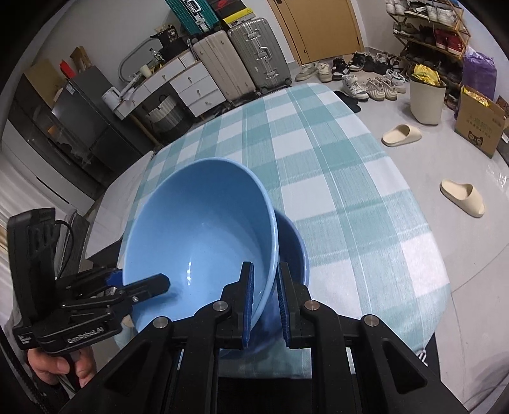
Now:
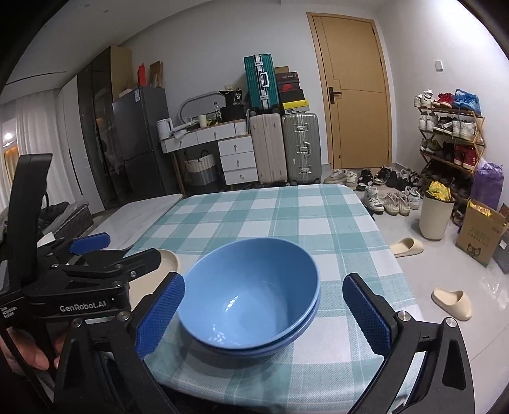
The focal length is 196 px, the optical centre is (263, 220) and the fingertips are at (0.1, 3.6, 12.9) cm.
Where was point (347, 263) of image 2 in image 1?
[339, 184]
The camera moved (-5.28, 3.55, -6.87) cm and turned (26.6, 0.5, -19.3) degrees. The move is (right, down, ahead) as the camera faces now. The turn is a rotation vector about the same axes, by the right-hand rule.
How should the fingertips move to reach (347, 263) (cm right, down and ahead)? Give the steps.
Same point in image 1: (339, 184)
Lens distortion: too large to triangulate
Depth by eye ≈ 34.3 cm
Right of the camera ≈ 16.0 cm
Down from the camera ≈ 8.2 cm
From the fingertips = (right, down, depth) - fingertips = (16.0, 8.2, 34.3) - (0.1, 3.6, 12.9) = (15.9, 4.6, 21.4) cm
Between the fingers? no
